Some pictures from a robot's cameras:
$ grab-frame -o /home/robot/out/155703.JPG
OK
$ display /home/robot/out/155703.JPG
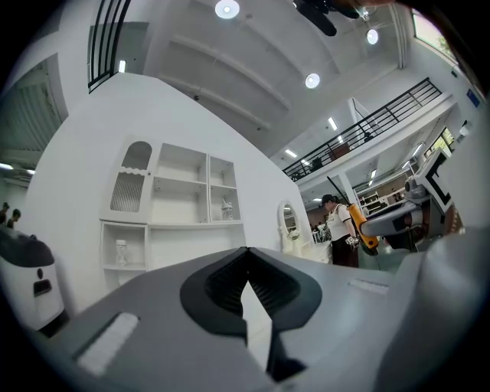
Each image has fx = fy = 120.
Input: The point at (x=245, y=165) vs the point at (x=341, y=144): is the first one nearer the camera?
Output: yes
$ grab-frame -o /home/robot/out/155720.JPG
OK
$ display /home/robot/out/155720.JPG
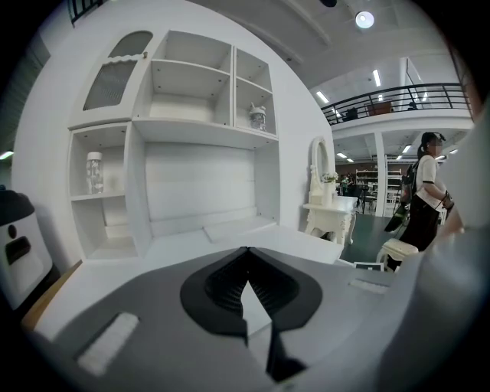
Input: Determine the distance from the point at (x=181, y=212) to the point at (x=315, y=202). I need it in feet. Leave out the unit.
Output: 4.0
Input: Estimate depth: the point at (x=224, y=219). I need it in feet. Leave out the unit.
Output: 2.3
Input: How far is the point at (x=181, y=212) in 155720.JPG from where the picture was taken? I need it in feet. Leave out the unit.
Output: 1.9
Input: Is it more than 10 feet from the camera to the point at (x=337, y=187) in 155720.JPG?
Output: yes
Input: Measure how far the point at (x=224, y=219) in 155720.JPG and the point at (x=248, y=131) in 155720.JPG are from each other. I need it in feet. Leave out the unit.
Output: 1.7
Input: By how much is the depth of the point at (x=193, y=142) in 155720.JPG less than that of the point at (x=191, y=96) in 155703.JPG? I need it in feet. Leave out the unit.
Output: 7.9
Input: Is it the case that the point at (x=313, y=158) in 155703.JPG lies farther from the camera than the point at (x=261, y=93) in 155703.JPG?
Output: yes
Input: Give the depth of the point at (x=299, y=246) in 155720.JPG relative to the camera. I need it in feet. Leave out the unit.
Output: 1.4
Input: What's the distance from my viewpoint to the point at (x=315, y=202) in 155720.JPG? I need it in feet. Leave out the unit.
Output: 3.7
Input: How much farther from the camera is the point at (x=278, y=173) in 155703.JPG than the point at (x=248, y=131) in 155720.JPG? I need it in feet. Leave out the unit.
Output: 5.5
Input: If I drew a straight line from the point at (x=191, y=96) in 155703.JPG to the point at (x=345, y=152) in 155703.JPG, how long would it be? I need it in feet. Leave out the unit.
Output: 18.6
